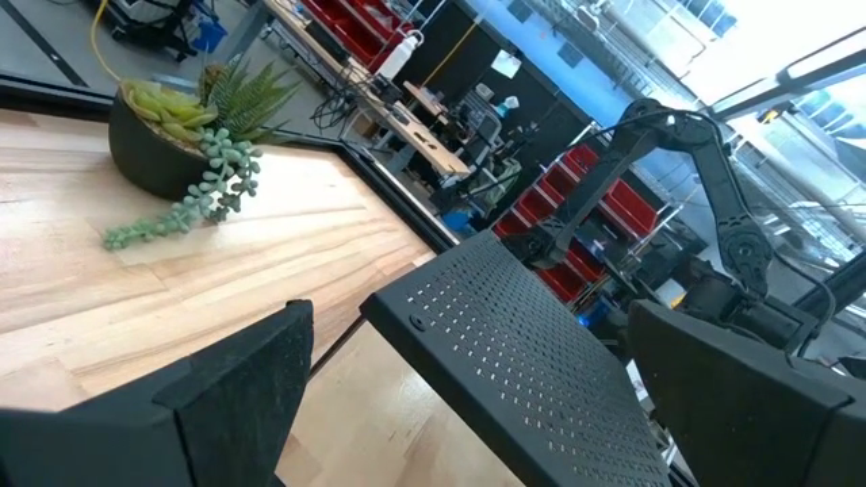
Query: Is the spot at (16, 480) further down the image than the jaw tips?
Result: yes
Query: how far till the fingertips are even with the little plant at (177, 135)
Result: 23.5 cm
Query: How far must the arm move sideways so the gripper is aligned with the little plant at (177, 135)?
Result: 20.3 cm to the left
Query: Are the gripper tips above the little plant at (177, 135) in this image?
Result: no
